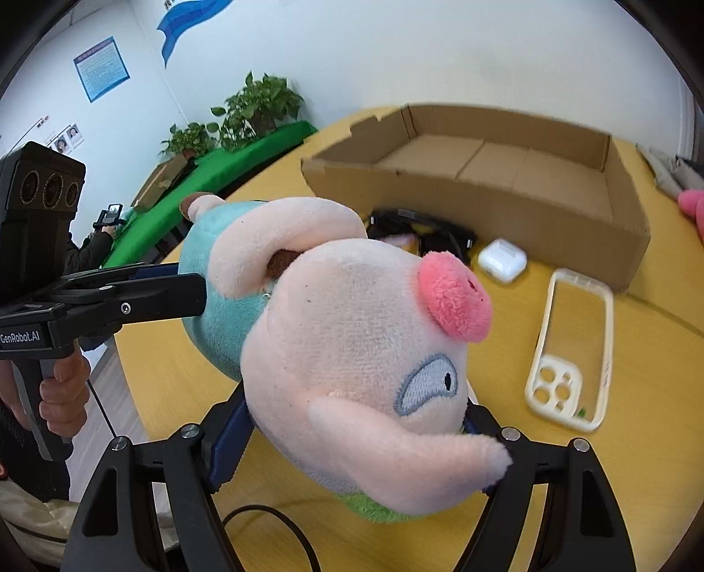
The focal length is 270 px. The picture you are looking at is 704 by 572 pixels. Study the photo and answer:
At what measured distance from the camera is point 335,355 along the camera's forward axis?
0.063m

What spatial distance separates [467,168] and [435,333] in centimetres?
37.9

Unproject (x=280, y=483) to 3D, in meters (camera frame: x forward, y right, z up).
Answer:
(0.155, -0.048, -0.127)

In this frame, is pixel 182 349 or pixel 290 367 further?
pixel 182 349

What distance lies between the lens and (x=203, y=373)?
23.9 centimetres

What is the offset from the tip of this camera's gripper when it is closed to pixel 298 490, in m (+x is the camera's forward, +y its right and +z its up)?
(0.020, -0.035, -0.090)

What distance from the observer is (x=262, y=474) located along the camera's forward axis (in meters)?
0.163

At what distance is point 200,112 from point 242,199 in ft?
5.741

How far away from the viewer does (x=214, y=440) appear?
6.2cm

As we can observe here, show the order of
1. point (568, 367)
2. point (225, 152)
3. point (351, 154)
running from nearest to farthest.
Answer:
point (568, 367) → point (351, 154) → point (225, 152)

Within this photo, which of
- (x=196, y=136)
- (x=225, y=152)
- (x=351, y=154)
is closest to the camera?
(x=351, y=154)

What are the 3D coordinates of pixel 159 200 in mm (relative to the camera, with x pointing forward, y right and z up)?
(1107, -1008, 548)

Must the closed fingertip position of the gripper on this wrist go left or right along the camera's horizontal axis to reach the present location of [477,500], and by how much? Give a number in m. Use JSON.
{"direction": "right", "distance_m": 0.076}

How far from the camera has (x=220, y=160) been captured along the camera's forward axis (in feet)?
3.686

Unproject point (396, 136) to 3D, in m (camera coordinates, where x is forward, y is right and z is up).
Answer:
(0.485, 0.100, 0.349)

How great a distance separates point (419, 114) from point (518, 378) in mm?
551

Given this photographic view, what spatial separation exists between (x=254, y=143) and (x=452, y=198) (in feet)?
4.104

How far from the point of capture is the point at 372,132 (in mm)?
440

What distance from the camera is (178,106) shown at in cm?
148.2

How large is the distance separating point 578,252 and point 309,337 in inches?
9.08

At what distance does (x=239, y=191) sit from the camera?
0.576 m

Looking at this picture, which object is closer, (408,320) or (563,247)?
(408,320)

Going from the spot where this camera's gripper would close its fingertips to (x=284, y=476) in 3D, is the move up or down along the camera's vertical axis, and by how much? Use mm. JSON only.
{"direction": "down", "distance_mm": 85}

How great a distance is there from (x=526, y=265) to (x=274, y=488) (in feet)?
0.912

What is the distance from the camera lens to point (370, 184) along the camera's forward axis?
0.857 ft

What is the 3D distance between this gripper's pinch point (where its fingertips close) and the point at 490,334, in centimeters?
11.9

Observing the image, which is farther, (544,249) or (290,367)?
(544,249)
